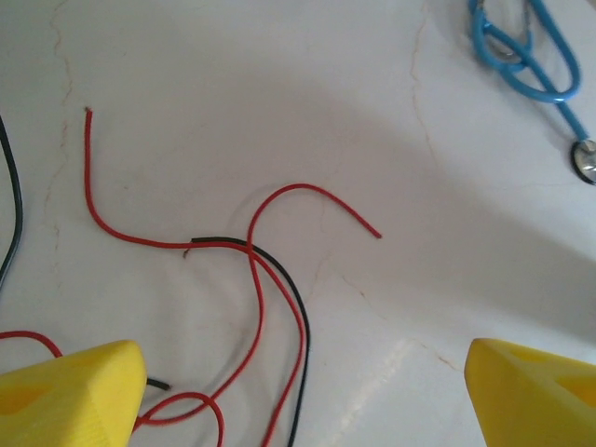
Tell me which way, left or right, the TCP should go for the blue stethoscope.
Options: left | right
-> right
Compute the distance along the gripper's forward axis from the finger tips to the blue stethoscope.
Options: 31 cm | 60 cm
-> 31 cm
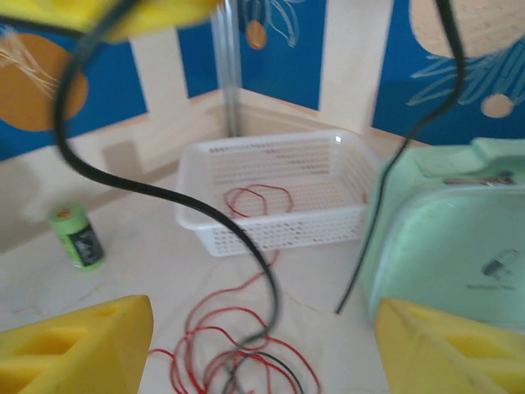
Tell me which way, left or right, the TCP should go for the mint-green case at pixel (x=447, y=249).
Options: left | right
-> right
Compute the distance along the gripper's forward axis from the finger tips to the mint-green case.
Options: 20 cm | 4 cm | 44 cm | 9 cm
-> 20 cm
